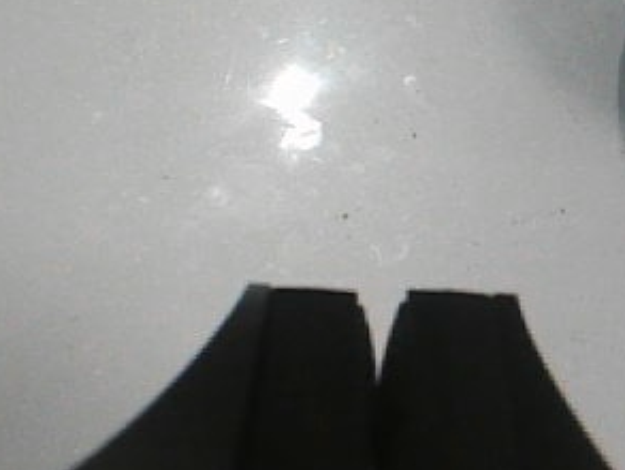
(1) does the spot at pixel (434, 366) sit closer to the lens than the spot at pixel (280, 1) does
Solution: Yes
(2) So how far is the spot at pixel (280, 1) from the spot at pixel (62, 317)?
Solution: 5.3 inches
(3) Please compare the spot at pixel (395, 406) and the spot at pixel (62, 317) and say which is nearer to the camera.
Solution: The spot at pixel (395, 406)
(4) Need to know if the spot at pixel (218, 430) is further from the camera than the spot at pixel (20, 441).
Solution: No
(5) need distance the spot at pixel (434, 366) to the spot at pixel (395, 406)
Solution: 0.3 inches
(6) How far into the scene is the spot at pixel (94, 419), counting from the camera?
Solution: 12.9 inches
